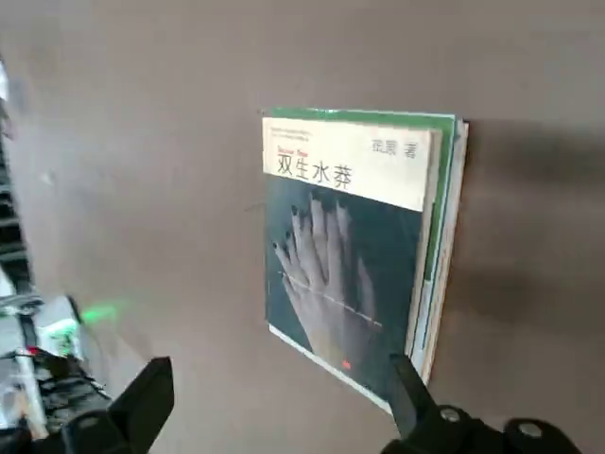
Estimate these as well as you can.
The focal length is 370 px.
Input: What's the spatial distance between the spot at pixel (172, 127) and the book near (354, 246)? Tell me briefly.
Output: Looks like 39 centimetres.
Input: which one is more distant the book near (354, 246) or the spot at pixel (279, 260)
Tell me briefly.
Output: The spot at pixel (279, 260) lies farther out.
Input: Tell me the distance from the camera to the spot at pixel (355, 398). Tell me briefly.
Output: I'd say 39 centimetres.
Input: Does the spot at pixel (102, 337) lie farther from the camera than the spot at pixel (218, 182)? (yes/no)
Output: yes
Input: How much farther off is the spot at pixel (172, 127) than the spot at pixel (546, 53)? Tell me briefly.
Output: That's about 33 centimetres.
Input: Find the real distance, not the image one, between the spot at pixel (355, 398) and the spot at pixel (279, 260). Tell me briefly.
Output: 17 centimetres
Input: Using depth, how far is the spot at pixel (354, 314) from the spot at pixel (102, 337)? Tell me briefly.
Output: 101 centimetres
